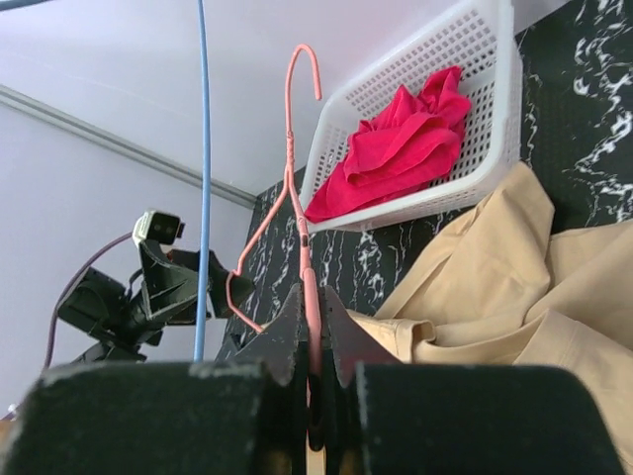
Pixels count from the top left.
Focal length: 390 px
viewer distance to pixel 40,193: 32 inches
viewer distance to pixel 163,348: 35 inches
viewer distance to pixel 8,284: 30 inches
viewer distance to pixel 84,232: 33 inches
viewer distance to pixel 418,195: 16 inches
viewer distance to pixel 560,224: 15 inches
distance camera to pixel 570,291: 12 inches
